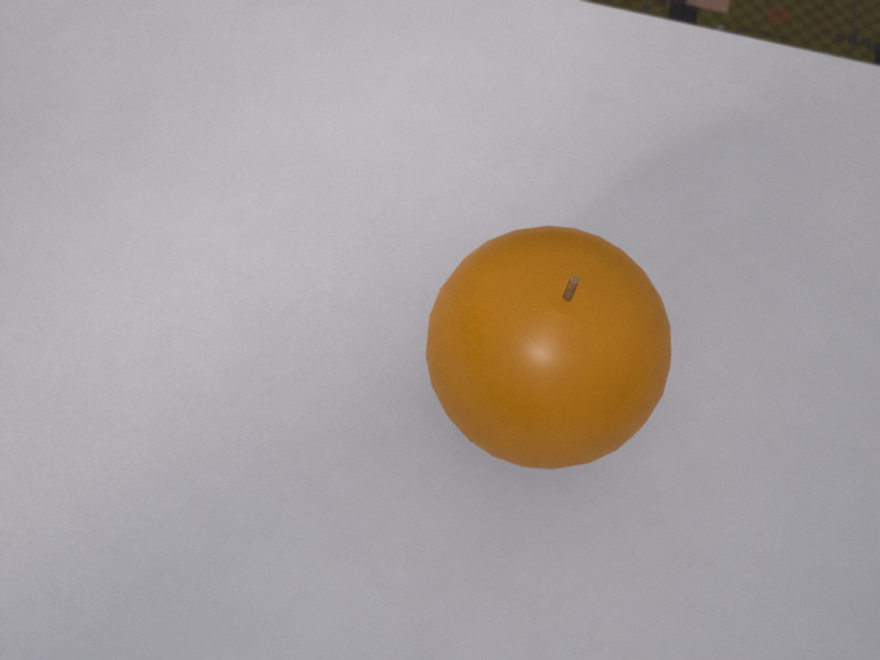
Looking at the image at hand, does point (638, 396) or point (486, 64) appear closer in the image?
point (638, 396)

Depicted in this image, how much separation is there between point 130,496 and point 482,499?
4.20 inches

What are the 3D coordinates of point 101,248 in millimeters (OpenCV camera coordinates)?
(-114, -27, 315)

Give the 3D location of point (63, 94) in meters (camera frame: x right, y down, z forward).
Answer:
(-0.137, -0.086, 0.341)

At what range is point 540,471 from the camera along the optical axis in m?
0.292

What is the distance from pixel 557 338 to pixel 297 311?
0.104m

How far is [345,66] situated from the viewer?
1.160 feet

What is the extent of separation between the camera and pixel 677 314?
31.8cm

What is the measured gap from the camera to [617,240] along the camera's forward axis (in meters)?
0.329

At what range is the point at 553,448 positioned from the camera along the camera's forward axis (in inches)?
9.89

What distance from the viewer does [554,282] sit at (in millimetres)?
246

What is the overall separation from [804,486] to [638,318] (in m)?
0.094

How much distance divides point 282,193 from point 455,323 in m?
0.107

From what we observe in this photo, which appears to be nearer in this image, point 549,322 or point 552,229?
point 549,322

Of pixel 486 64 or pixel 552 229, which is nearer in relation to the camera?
pixel 552 229

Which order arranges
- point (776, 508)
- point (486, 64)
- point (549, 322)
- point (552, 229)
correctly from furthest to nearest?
point (486, 64) → point (776, 508) → point (552, 229) → point (549, 322)

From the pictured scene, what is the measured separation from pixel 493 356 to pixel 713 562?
0.334 ft

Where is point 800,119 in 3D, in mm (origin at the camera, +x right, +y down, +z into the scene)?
(137, -80, 356)

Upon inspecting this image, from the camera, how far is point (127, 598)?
26.9 cm

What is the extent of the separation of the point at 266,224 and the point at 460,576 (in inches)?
5.34

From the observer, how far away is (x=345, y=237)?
32.3 centimetres

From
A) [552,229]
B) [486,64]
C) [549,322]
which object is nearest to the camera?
[549,322]

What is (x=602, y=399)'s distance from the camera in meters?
0.244
